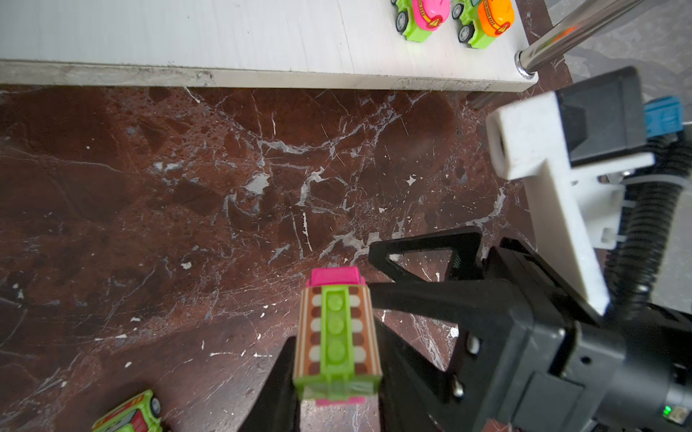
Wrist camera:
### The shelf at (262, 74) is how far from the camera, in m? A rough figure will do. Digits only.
0.16

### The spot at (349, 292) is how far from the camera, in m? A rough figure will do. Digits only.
0.09

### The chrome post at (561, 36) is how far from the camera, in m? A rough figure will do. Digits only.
0.23

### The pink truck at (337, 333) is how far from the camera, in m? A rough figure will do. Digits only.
0.07

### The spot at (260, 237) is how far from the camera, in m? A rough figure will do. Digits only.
0.20

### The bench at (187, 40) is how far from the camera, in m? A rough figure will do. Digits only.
0.14

